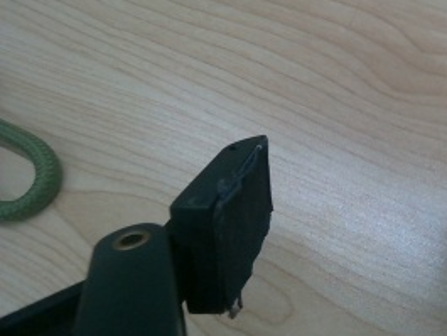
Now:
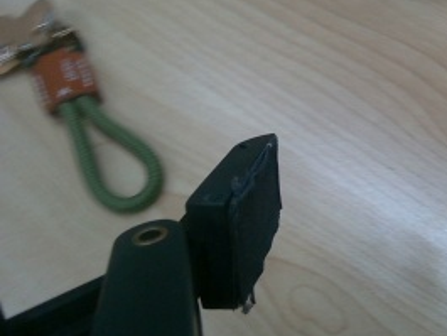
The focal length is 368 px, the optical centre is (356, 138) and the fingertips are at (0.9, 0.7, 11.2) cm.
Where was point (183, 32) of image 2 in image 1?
[85, 17]
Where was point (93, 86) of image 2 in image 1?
out of view
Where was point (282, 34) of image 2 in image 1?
[199, 7]
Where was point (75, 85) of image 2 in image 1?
out of view
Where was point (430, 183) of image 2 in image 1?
[380, 138]
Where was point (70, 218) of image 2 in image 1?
out of view
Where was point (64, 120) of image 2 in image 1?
out of view
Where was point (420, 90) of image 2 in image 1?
[357, 44]
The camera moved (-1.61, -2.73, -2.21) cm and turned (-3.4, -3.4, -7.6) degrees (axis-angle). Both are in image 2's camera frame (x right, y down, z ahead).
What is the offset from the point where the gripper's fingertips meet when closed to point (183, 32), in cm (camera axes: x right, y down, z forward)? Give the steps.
In image 1: (85, 17)
Lens distortion: small
Corrected for the turn = (85, 17) rotated by (3.4, 3.4, 7.6) degrees = (131, -35)
Parallax in y = -35 - 32 = -67 px
Pixels from centre = -35 - 138 = -173 px
Depth = (focal length · move down - pixels from centre · move ahead) / parallax = (368 · (-2.73) - (-173) · (-2.21)) / (-67) = (-1004.64 - 382.33) / (-67) = -1386.97 / (-67) = 20.7 cm
Right of the camera = (x - centre x) · depth / focal length = (183 - 356) · 20.7 / 368 = -9.7 cm
Down from the camera = (y - centre y) · depth / focal length = (32 - 138) · 20.7 / 368 = -6.0 cm
Offset = (right, down, depth) - fingertips = (-9.7, -6.0, 20.7) - (0.9, 0.7, 11.2) = (-10.6, -6.7, 9.5) cm
Is that point where the fingertips would close? no
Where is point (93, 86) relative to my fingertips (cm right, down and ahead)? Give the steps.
In image 1: out of view, so can't triangulate
Estimated depth ≈ 17.8 cm
Right of the camera ≈ -12.9 cm
Down from the camera ≈ -2.5 cm
Offset = (right, down, depth) - fingertips = (-12.9, -2.5, 17.8) - (0.9, 0.7, 11.2) = (-13.8, -3.2, 6.6) cm
Is that point where the fingertips would close? no
